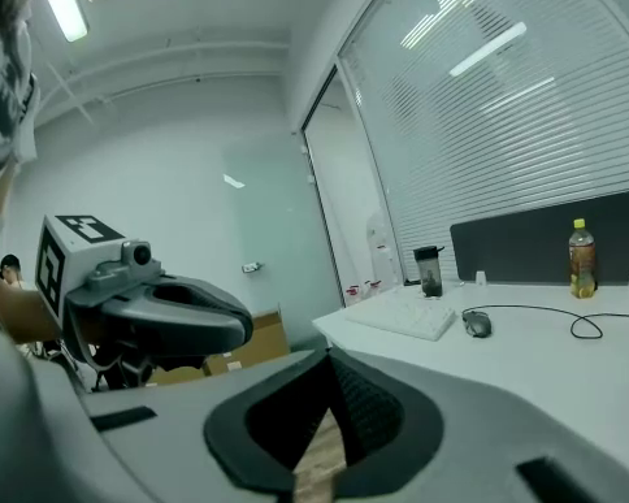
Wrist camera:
hey which is further back, the spot at [276, 107] or the spot at [182, 338]
Of the spot at [276, 107] and the spot at [182, 338], the one sitting further away is the spot at [276, 107].

closest to cam between the spot at [182, 215] and the spot at [393, 334]?
Between the spot at [182, 215] and the spot at [393, 334], the one closer to the camera is the spot at [393, 334].

what depth is the spot at [341, 334] at
The estimated depth of the spot at [341, 334] from the camera is 2.0 ft.

